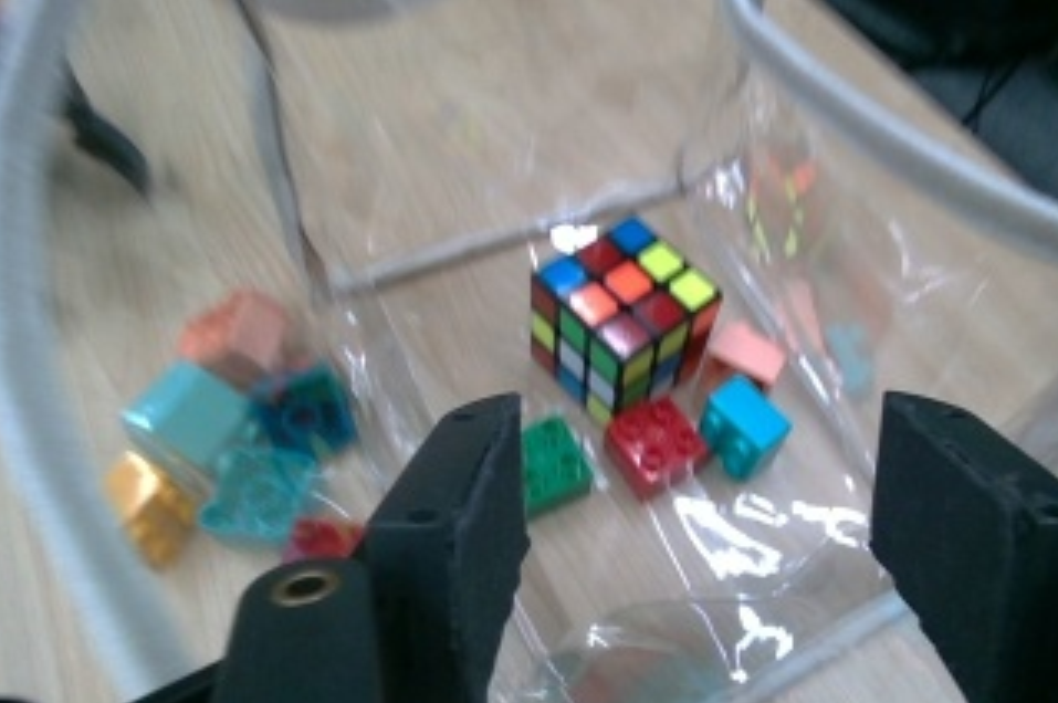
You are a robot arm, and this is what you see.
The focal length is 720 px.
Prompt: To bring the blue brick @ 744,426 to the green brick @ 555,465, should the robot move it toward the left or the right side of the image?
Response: Left.

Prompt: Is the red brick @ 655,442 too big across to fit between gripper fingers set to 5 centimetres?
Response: No.

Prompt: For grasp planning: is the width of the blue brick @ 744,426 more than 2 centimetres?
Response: Yes.

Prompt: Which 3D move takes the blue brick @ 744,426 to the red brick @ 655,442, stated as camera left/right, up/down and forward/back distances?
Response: 3.6 centimetres left; 0.7 centimetres down; 0.5 centimetres forward.

